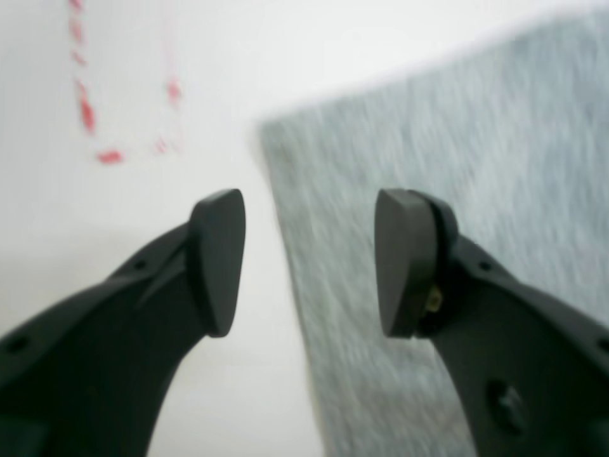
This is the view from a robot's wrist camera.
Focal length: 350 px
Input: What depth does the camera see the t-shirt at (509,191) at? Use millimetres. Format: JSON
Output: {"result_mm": 175}
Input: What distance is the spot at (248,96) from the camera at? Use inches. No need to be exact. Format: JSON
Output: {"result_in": 9}
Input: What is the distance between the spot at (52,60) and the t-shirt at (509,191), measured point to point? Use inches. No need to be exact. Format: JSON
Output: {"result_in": 14}
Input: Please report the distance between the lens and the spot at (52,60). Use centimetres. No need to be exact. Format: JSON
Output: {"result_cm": 28}
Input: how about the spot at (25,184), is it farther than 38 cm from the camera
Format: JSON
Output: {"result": false}
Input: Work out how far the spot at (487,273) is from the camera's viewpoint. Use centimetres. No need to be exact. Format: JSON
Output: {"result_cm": 8}
